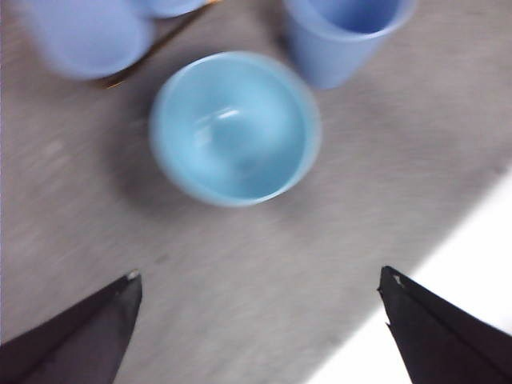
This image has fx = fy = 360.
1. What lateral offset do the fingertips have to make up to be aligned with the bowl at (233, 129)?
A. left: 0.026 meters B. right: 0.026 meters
A
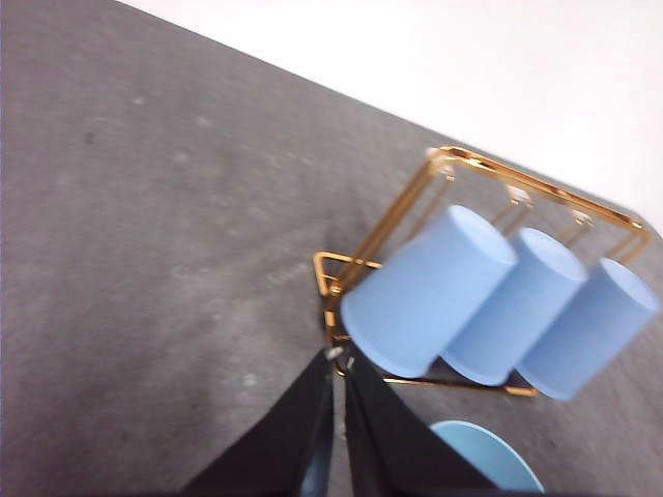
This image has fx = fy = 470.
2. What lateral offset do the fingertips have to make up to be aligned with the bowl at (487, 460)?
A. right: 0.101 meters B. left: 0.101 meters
A
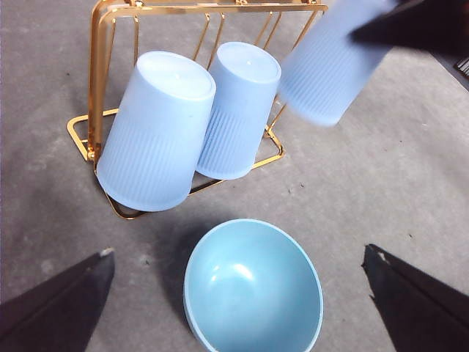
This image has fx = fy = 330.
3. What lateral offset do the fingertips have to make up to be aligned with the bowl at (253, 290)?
right: 0.011 meters
